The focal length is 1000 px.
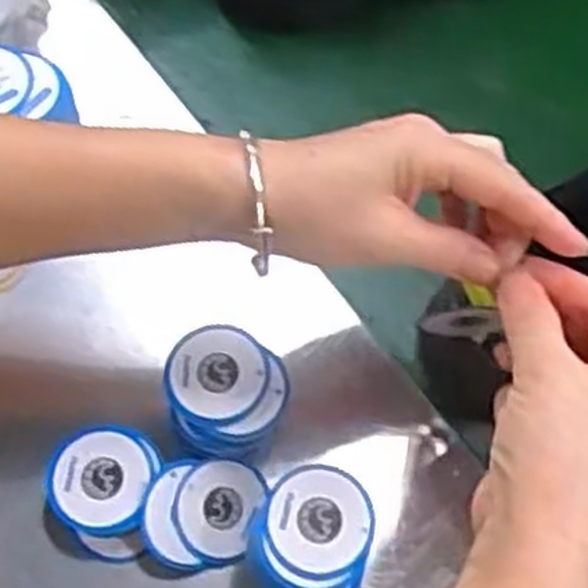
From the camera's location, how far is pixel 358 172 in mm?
391

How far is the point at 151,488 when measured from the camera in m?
0.477

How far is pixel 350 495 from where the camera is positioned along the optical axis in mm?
454

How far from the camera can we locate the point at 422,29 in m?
0.631

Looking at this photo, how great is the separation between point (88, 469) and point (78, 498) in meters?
0.014

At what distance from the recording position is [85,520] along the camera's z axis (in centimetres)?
47.0

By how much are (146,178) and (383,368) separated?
0.654 feet

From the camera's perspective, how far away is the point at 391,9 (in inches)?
24.78

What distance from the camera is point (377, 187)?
39.0 centimetres

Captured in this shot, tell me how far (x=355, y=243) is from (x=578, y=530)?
132mm

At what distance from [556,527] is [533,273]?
0.116m

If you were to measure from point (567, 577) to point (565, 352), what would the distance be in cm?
8.4

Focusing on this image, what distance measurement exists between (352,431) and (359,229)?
0.180 metres

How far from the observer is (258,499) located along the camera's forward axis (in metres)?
0.495

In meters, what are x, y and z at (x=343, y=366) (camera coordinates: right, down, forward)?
(0.027, 0.039, 0.546)

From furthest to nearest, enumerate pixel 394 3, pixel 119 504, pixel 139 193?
pixel 394 3 → pixel 119 504 → pixel 139 193

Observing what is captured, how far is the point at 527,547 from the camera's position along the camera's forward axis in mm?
344

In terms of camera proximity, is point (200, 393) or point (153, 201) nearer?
point (153, 201)

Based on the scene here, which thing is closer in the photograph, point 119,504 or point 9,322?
point 119,504

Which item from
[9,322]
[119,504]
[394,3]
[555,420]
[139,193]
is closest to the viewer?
[555,420]

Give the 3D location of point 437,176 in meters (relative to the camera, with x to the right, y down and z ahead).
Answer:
(0.057, -0.046, 0.395)

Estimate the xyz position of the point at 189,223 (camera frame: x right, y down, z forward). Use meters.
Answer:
(-0.043, -0.029, 0.408)
